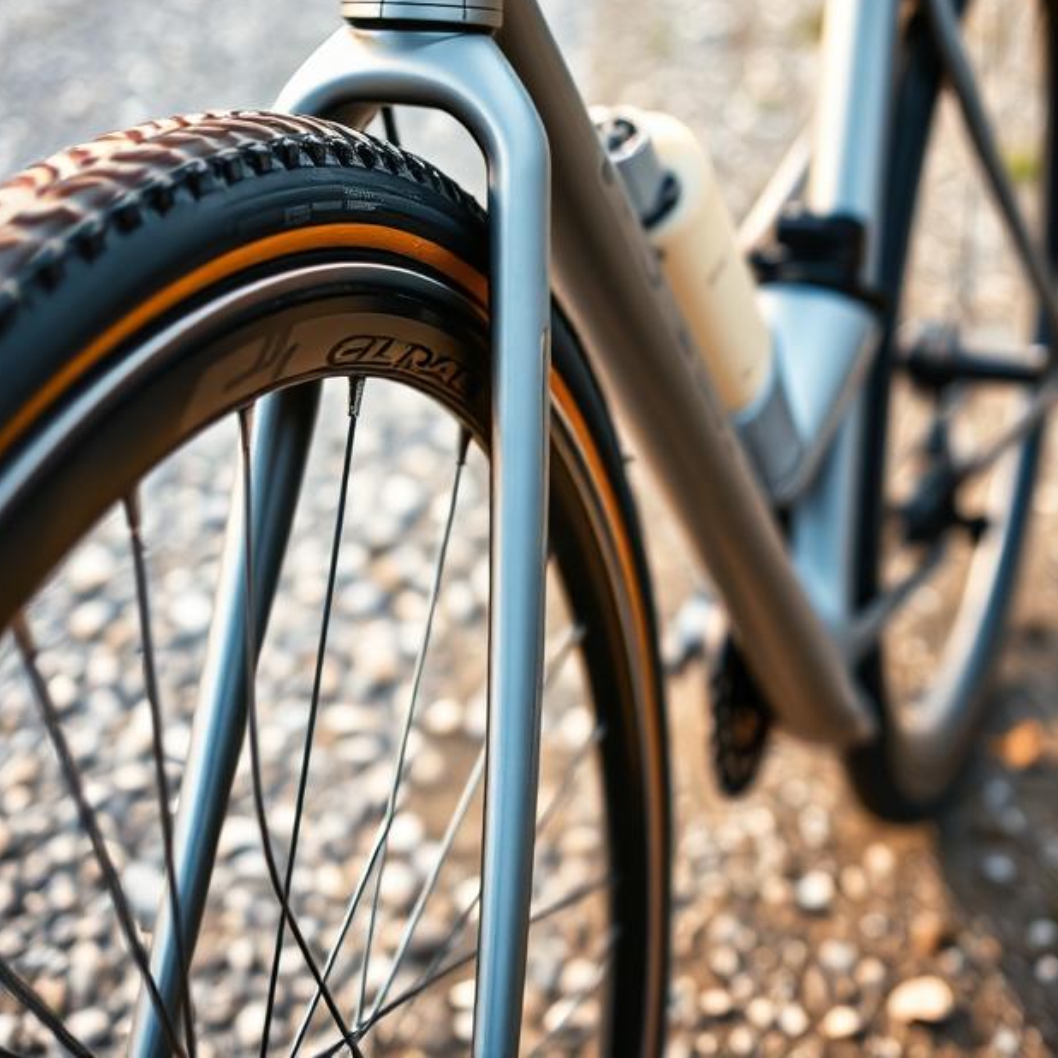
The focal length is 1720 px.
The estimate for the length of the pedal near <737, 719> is 9.2 cm.
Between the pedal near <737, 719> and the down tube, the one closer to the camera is the down tube.
